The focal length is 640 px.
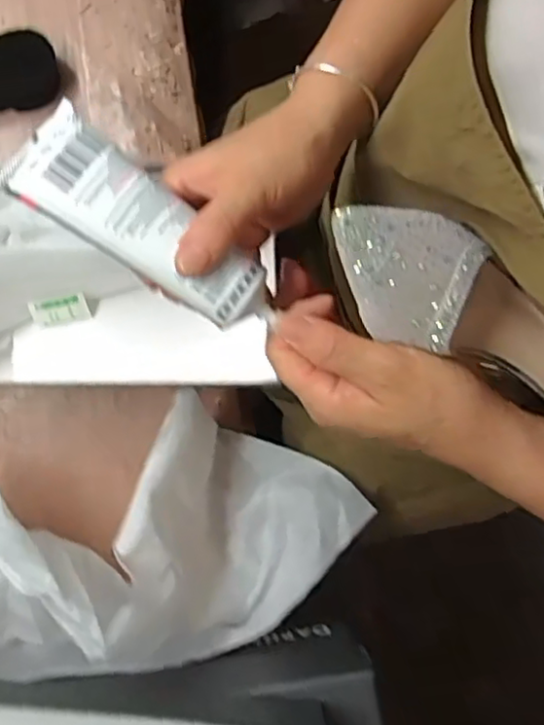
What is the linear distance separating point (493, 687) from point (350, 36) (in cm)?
127.5

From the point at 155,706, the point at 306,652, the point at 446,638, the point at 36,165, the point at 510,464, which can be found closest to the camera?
the point at 36,165

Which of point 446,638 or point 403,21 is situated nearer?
point 403,21

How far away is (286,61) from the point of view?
0.842m

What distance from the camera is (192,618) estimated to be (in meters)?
0.482

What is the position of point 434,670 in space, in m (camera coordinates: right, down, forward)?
(0.277, 0.526, 1.354)

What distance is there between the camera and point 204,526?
1.669 ft

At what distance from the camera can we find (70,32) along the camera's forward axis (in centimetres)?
51.3

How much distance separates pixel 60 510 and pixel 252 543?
0.473ft

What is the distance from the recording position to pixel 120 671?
1.538 ft

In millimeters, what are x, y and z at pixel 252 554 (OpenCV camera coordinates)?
(-18, 132, 512)

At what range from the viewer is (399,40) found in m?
0.334

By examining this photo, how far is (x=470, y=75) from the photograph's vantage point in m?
0.282

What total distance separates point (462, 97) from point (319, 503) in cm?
31.3

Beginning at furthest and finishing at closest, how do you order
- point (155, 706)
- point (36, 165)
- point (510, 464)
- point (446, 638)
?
point (446, 638)
point (155, 706)
point (510, 464)
point (36, 165)

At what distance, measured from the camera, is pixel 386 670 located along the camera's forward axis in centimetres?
135.5

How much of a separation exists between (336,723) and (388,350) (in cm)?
24.8

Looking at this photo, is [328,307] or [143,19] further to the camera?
[143,19]

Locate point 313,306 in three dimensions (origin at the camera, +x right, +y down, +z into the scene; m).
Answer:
(0.020, -0.032, 0.339)

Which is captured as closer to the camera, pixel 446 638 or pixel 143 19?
pixel 143 19

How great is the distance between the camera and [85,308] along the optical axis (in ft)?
1.672

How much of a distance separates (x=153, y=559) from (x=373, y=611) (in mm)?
1032

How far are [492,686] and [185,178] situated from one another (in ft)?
4.145
